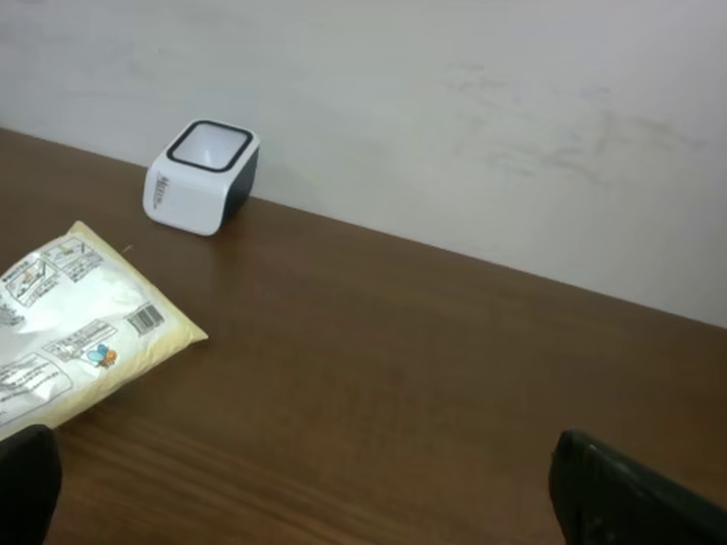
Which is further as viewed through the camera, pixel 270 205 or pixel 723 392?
pixel 270 205

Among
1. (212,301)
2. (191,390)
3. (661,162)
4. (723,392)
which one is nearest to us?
(191,390)

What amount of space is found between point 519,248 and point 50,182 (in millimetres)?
548

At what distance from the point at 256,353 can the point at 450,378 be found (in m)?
0.15

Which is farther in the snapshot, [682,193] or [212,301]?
[682,193]

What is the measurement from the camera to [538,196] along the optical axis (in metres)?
0.59

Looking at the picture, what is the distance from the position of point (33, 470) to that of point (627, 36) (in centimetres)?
58.9

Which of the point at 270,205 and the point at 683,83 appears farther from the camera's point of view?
the point at 270,205

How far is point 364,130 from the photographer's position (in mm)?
585

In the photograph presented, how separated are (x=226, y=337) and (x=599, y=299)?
0.44 metres

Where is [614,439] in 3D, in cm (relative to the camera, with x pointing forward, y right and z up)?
(40.4, 18.6, -12.5)

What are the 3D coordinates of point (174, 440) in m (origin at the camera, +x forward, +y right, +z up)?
(0.292, -0.113, -0.101)

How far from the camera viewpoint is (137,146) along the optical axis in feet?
2.08

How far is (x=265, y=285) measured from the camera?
1.523ft

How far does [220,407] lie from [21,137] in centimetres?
55.3

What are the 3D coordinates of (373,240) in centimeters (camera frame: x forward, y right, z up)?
(60.9, 1.0, 3.8)

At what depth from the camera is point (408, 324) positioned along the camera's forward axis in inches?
18.49

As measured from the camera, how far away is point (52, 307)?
302mm

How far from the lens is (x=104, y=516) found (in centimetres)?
24.2

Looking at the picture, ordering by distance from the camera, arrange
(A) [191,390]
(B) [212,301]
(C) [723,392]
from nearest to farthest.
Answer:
1. (A) [191,390]
2. (B) [212,301]
3. (C) [723,392]

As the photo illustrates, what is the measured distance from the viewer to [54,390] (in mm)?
250

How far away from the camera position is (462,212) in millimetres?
614

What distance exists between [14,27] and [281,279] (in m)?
0.49
